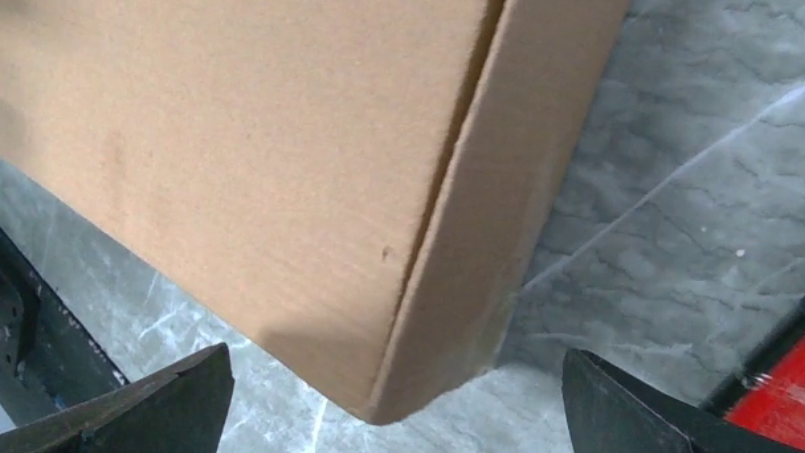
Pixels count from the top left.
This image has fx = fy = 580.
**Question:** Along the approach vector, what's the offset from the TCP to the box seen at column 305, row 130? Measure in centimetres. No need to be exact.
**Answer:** around 3 cm

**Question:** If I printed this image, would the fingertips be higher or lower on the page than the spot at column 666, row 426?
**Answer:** higher

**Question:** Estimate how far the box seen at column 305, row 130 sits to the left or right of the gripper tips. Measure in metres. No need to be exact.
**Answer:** left by 0.02 m

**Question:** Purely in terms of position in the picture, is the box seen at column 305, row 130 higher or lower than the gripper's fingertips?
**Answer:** higher

